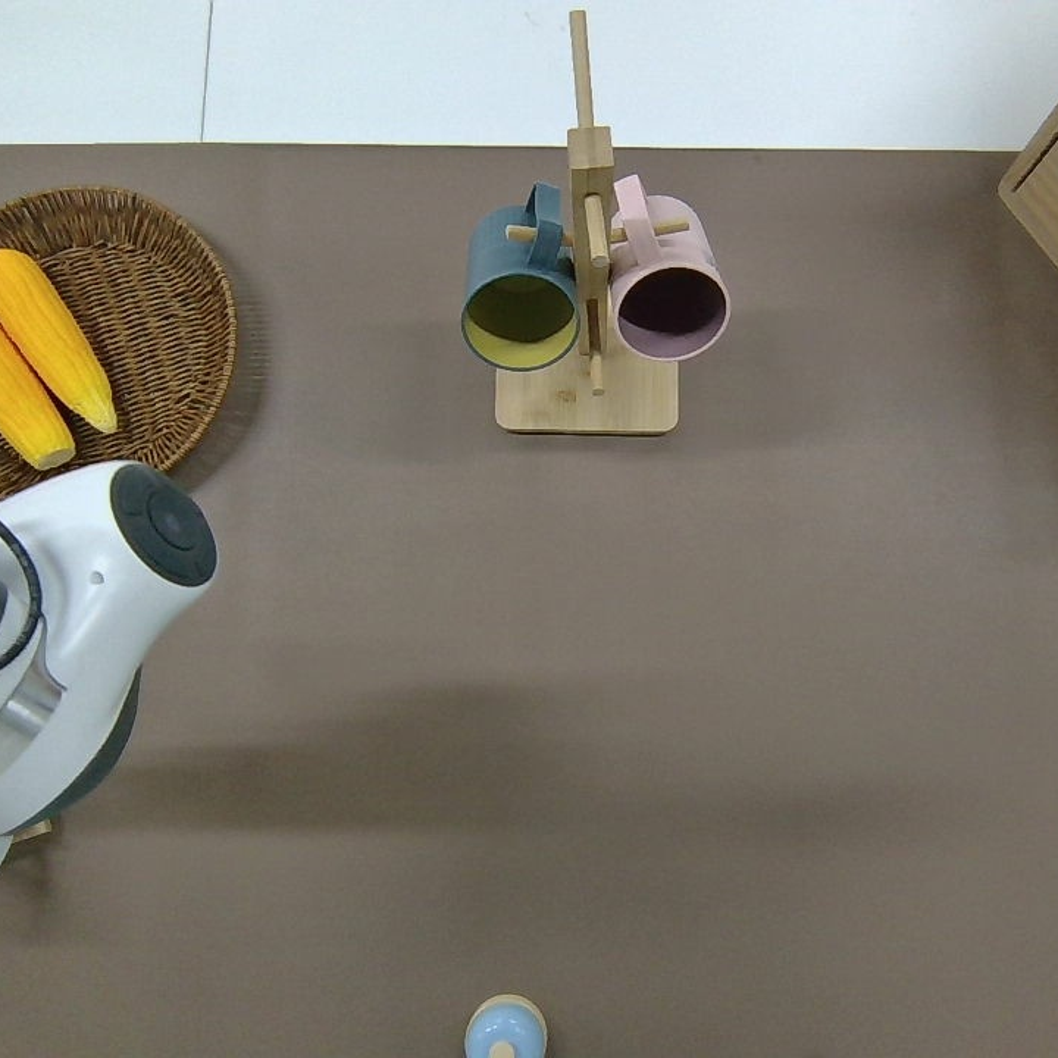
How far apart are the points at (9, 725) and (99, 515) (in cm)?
9.8
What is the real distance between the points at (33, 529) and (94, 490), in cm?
3.3
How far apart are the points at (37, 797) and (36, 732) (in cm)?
3.0
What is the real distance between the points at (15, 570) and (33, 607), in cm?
2.4
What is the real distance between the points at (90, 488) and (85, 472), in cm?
1.5
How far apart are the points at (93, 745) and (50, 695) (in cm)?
3.1
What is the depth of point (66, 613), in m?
0.453
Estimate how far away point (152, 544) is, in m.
0.472
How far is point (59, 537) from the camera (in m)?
0.465
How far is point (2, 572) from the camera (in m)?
0.475
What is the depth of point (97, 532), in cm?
46.1
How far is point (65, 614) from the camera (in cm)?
45.3
